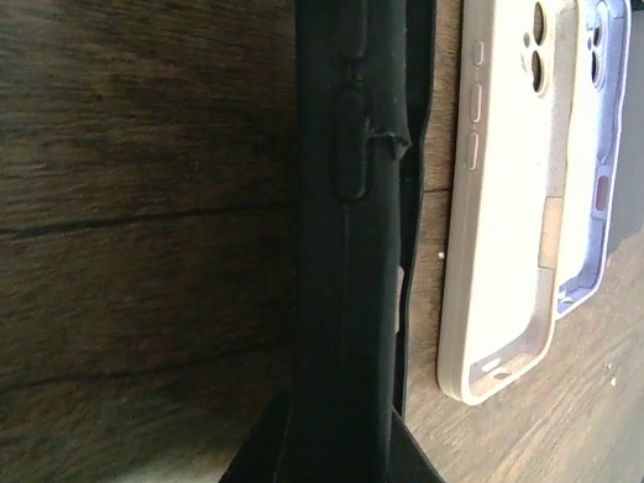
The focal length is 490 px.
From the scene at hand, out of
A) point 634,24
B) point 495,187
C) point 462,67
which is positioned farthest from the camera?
point 634,24

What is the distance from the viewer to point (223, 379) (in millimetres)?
97

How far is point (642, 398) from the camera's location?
0.58 meters

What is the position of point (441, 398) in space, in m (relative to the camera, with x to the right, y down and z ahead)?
(0.043, 0.056, 0.173)

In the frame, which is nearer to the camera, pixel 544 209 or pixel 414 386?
pixel 414 386

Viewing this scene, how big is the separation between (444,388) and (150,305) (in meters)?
0.12

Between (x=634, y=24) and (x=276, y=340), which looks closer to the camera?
(x=276, y=340)

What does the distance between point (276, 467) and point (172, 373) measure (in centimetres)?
3.3

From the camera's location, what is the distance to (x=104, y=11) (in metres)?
0.07

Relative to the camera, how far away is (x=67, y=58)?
0.07 meters

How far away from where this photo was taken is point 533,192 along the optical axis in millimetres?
195

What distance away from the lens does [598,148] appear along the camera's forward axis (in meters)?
0.25

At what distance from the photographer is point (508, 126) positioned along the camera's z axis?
17.1 cm

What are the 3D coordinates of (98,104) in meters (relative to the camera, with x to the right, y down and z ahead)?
(-0.033, -0.020, 0.072)

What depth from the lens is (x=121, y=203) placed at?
77 mm

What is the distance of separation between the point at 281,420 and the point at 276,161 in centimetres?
5.0

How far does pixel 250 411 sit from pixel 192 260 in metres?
0.04

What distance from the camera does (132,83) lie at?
0.07 m

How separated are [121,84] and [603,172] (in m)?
0.26

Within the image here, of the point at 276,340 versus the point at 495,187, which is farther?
the point at 495,187

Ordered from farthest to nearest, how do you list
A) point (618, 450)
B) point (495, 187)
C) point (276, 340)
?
point (618, 450)
point (495, 187)
point (276, 340)

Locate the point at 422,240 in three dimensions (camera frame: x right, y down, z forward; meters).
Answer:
(0.030, 0.000, 0.146)
